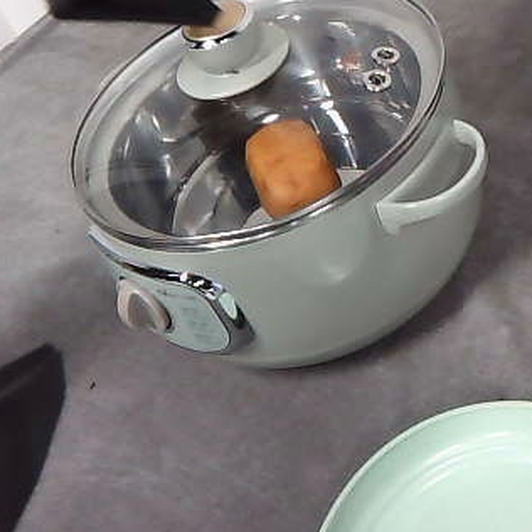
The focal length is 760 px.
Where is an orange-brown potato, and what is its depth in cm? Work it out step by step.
Position in the image: (288, 165)
Edges: (252, 182), (322, 148)
Apparent span = sqrt((322 - 252)**2 + (182 - 148)**2) = 78 px
True span ~ 4.9 cm
Distance = focal length * true span / apparent span = 760 * 4.9 / 78 = 47.7 cm
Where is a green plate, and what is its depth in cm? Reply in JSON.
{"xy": [509, 494], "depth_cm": 38.7}
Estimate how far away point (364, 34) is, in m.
0.505
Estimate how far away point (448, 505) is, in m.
0.392
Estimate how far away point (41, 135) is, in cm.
76.9
